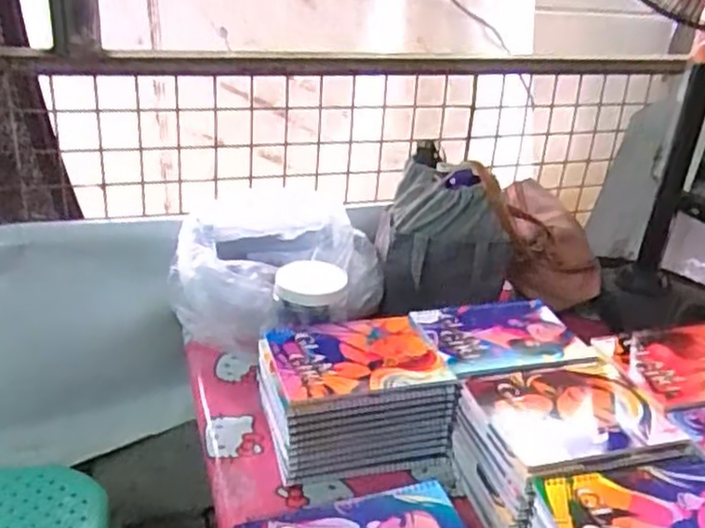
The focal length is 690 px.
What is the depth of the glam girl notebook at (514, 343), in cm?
91.3
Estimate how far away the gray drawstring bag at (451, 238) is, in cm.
110.7
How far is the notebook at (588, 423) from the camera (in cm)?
77.5
